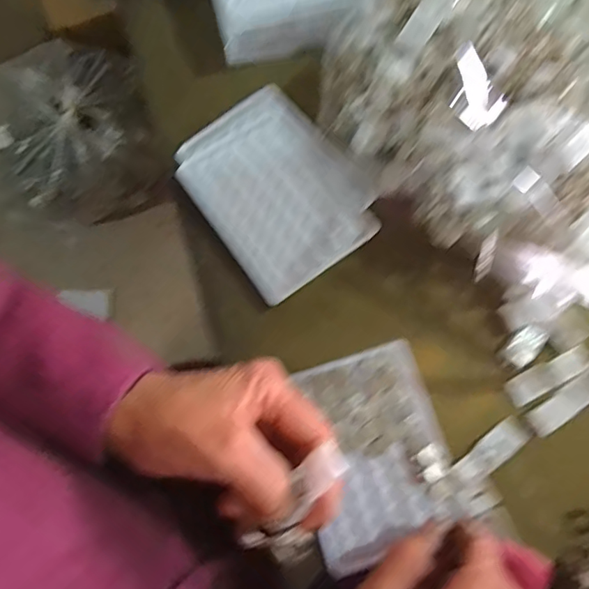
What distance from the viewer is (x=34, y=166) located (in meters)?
0.996

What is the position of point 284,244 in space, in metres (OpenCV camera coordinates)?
(-0.008, -0.037, 0.383)

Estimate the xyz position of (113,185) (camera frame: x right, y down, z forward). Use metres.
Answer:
(-0.357, -0.217, 1.034)

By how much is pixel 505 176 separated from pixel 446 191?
0.117 ft

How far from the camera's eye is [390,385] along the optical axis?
0.365m

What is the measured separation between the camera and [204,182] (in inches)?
15.44

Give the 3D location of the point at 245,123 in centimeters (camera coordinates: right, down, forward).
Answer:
(-3.9, -13.4, 40.8)

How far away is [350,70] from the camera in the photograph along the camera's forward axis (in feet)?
1.265

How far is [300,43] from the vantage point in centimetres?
42.0

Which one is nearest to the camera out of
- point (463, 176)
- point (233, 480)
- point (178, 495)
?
point (233, 480)

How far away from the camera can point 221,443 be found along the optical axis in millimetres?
255

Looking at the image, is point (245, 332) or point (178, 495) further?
point (178, 495)

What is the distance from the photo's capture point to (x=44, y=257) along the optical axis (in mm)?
1185

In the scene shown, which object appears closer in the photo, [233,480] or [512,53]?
[233,480]

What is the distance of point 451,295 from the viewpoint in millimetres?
394

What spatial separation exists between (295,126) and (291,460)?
0.824 feet

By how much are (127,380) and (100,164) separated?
833mm

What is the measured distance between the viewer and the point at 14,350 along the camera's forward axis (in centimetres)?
26.9

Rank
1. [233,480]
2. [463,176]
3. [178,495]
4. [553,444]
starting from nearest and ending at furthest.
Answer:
[233,480], [463,176], [553,444], [178,495]

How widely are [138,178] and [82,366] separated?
84.8cm

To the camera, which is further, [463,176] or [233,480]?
[463,176]

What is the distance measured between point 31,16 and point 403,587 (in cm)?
139.4

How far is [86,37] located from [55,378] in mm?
1014
